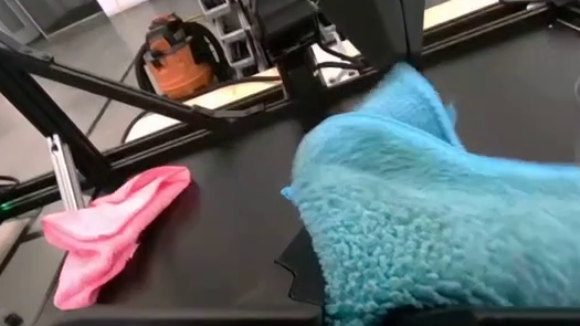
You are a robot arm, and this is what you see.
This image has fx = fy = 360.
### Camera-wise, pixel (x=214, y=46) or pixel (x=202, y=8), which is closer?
pixel (x=202, y=8)

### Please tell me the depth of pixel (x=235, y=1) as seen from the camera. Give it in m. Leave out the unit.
1.92

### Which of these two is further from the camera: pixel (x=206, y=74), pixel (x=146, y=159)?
pixel (x=206, y=74)

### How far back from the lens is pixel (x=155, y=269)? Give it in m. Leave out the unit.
0.40

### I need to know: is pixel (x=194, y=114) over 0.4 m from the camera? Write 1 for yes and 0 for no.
1

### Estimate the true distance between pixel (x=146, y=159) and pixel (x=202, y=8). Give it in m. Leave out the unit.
1.67

